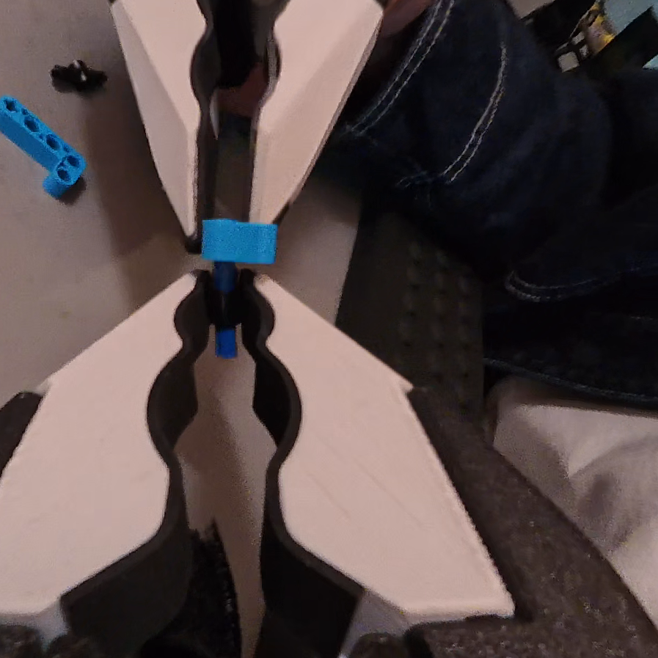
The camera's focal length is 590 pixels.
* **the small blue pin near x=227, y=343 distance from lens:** 137 mm
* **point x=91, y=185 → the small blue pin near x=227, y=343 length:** 94 mm
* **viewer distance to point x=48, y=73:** 195 mm
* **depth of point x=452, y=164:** 309 mm
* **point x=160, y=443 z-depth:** 85 mm
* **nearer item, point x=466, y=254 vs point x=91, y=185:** point x=91, y=185
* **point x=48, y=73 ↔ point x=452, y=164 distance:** 195 mm
